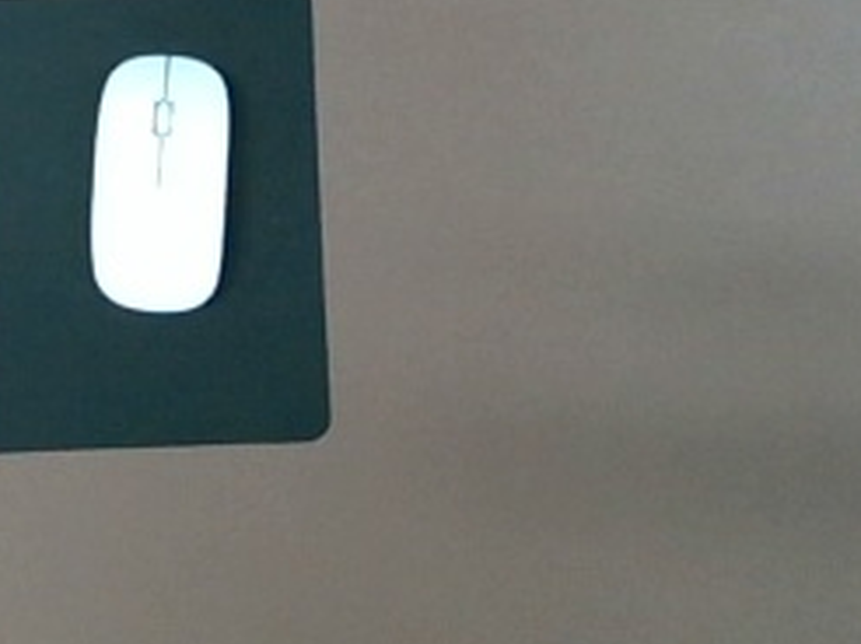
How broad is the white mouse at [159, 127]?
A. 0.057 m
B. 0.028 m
A
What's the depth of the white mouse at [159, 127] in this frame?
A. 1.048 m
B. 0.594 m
B
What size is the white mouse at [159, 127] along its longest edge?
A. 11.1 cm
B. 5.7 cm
A
